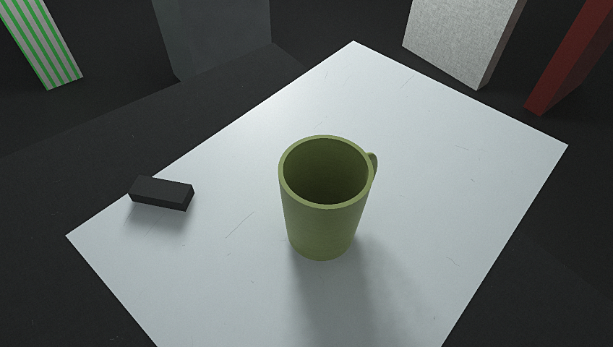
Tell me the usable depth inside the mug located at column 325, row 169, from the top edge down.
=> 4.3 inches.
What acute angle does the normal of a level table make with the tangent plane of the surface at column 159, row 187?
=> 90°.
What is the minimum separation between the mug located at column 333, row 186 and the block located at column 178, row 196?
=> 4.8 inches.
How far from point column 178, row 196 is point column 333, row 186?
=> 7.2 inches.
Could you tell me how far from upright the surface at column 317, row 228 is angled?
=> 3°.
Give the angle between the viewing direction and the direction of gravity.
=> 39°.
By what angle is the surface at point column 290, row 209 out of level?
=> 87°.
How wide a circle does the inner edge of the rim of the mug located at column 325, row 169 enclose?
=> 3.2 inches.
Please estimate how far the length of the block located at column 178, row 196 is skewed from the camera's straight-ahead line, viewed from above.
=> 79°.
